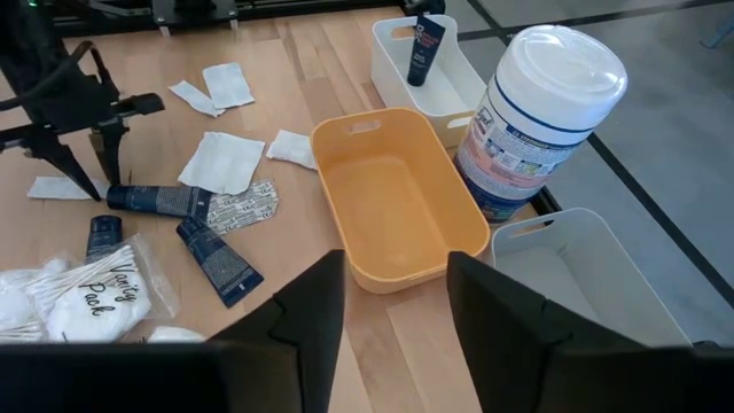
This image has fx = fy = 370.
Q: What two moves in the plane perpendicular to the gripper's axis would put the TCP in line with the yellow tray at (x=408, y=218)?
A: 0.042 meters right; 0.123 meters down
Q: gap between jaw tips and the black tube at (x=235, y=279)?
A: 0.322 meters
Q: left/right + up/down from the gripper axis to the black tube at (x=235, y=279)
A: 0.147 meters left; 0.155 meters down
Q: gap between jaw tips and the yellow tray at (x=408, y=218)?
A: 0.352 meters
